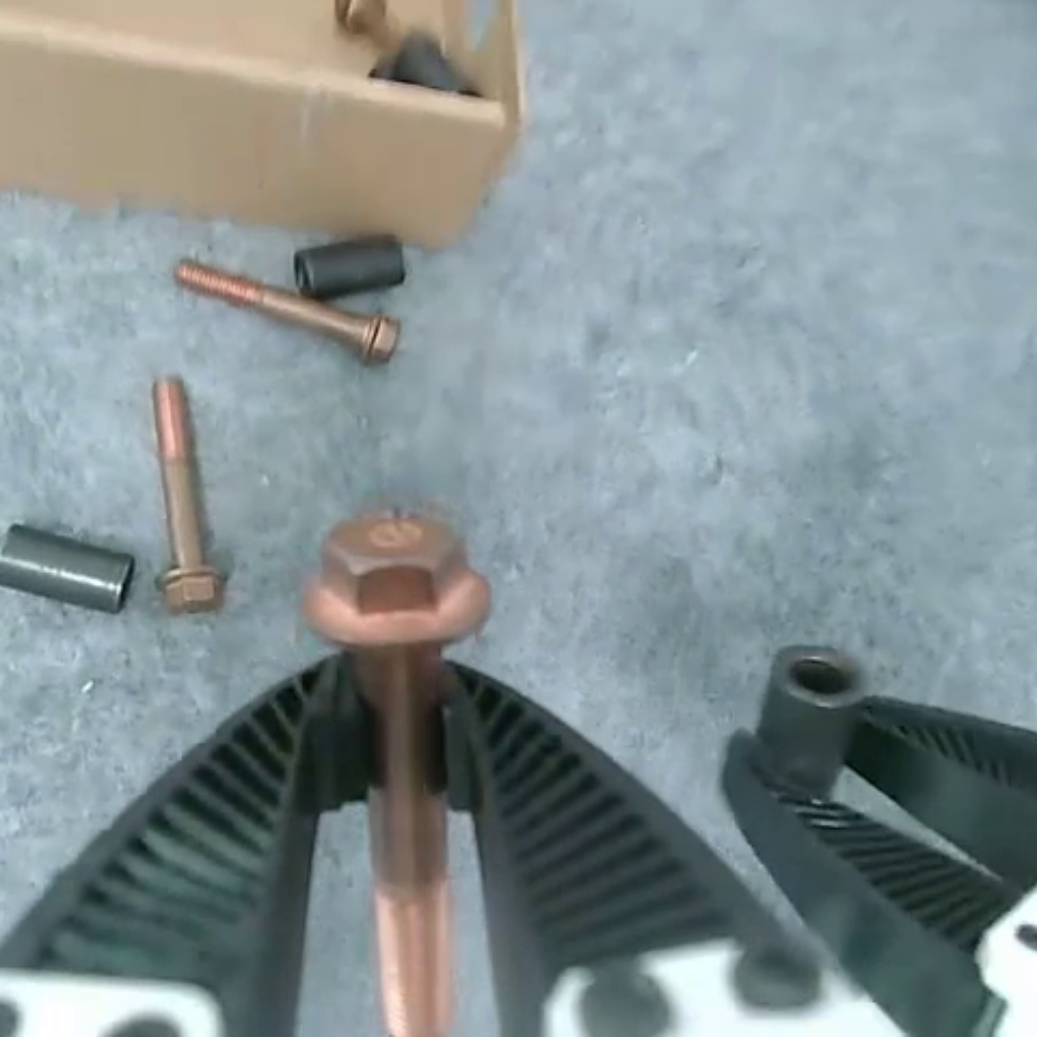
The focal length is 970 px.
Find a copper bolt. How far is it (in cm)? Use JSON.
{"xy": [368, 335], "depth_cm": 31.5}
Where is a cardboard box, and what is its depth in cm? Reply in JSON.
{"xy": [238, 109], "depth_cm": 28.6}
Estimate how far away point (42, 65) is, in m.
0.270
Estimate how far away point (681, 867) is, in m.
0.085
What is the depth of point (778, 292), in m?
0.389
